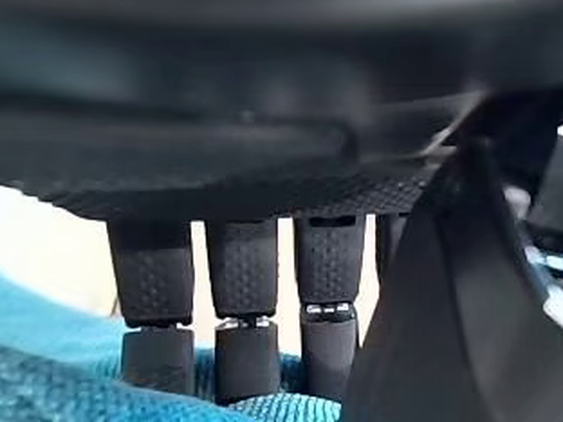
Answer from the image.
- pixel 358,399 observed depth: 6.9 centimeters
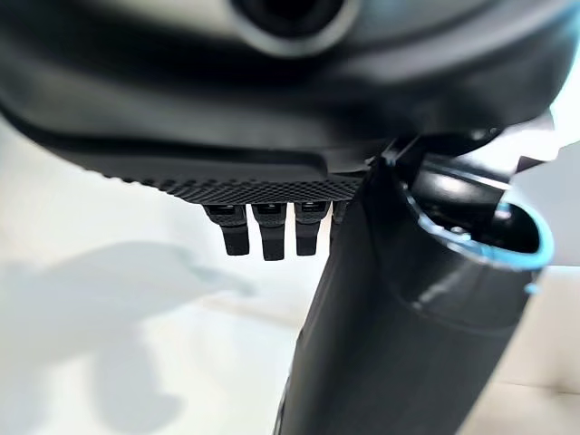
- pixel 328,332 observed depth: 7.0 centimeters
